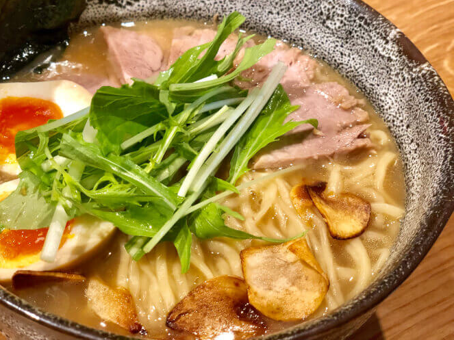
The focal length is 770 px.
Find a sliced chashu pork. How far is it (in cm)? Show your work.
Position in the image: (300, 93)
Edge pixels: (182, 27), (370, 146)
Span in the image = sqrt((370 - 182)^2 + (146 - 27)^2) = 222 px
Physical span: about 8.4 cm
Distance = focal length * physical span / span in the image = 770 * 8.4 / 222 = 29.1 cm
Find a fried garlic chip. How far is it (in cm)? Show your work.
Position in the image: (284, 280)
Edge pixels: (241, 252), (320, 304)
Span in the image = sqrt((320 - 241)^2 + (304 - 252)^2) = 95 px
Physical span: about 2.9 cm
Distance = focal length * physical span / span in the image = 770 * 2.9 / 95 = 23.5 cm
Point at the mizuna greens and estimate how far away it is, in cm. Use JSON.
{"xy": [151, 152], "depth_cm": 24.8}
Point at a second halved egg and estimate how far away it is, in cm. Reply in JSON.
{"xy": [13, 118], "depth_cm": 28.2}
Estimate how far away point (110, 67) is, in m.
0.316
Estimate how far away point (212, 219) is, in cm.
24.0
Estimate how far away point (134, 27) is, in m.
0.334
